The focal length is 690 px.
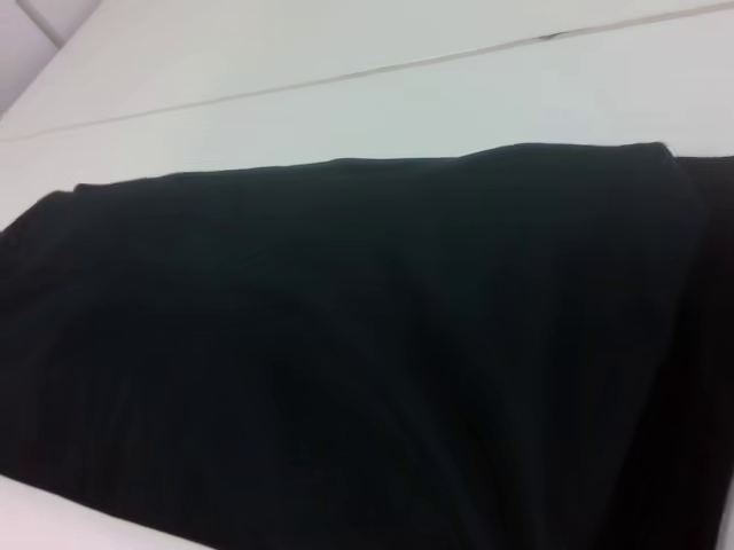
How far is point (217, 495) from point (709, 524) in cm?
18.4

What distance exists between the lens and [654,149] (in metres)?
0.295

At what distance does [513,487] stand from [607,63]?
0.235 meters

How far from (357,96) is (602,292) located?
0.261 meters

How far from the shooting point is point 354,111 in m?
0.458

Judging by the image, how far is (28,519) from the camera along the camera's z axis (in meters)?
0.357

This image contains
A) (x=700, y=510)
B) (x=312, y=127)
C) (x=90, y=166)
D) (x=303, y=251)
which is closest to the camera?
(x=700, y=510)

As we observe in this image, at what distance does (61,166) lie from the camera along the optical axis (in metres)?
0.649

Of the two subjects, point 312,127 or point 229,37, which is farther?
point 229,37

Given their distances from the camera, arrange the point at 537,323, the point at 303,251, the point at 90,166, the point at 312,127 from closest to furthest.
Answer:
1. the point at 537,323
2. the point at 303,251
3. the point at 312,127
4. the point at 90,166

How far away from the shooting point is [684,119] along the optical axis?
0.314 metres

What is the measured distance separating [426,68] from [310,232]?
157 millimetres

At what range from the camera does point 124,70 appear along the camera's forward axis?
0.733m

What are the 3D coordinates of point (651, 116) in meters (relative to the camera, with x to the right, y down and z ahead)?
(0.129, -0.075, 0.325)

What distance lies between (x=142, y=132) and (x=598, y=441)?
499 millimetres

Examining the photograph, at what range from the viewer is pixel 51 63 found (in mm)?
889

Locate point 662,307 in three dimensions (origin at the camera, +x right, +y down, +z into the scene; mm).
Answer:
(103, 11, 251)

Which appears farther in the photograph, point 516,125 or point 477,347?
point 516,125

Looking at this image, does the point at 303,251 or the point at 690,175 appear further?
the point at 303,251

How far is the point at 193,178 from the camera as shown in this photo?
0.459 meters

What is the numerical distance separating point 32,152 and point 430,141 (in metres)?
0.496

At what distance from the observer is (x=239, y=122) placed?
0.530 m

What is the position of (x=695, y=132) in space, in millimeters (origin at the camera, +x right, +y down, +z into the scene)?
(141, -64, 307)
